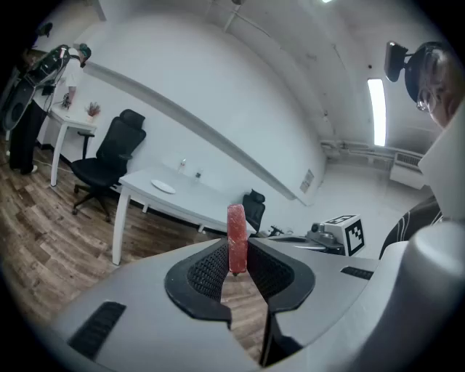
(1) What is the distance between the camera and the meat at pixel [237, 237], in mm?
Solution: I'd estimate 102 mm.
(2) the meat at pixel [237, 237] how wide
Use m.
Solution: I'd estimate 0.019 m.
